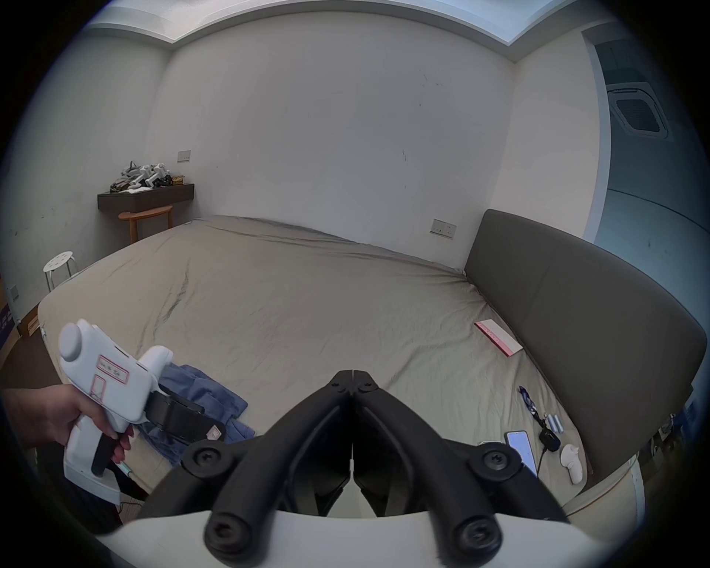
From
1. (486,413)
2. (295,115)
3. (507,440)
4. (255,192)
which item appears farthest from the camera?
(255,192)

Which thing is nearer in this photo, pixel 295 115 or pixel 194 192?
pixel 295 115

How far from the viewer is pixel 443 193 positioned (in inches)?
48.43

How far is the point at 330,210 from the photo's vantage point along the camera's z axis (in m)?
1.351

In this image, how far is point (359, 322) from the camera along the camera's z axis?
25.19 inches

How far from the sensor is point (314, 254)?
1.048 metres

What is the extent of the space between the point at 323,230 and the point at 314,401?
1.419 meters

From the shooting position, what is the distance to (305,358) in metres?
0.468

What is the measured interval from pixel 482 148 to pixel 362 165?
839 millimetres

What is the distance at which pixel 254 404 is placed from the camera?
32.8 cm

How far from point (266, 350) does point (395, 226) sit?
1165 millimetres

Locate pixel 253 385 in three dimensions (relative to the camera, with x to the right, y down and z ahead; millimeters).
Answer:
(-208, 207, 363)

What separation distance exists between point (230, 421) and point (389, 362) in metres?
0.393

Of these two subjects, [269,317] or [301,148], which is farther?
[301,148]

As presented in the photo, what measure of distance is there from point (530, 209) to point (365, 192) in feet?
3.285

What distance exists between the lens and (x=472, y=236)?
1.326m

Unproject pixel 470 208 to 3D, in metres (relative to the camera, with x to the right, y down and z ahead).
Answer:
(0.792, -0.521, 1.249)

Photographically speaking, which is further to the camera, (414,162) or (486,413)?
(414,162)

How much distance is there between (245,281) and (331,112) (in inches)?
46.55

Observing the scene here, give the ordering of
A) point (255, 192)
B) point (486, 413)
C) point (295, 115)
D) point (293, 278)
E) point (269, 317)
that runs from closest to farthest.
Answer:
point (486, 413), point (269, 317), point (293, 278), point (295, 115), point (255, 192)

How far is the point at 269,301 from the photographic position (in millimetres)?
625

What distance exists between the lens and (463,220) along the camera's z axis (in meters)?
1.289

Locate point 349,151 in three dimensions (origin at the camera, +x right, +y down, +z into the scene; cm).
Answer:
(-3.8, -85.1, 116.9)
